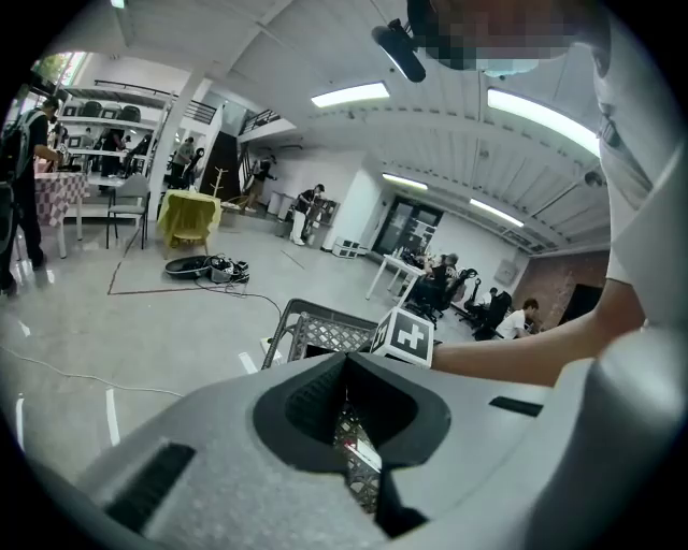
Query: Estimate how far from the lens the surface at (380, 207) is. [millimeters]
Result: Looks like 5140 mm.
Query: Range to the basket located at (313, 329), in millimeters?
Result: It's 499 mm away.
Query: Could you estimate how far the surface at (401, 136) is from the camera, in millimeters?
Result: Its depth is about 2420 mm.
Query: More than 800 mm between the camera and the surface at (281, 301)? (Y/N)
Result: Y
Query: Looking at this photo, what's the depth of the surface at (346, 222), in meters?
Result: I'd say 4.331 m.
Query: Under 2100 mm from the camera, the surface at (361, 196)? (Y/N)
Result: N
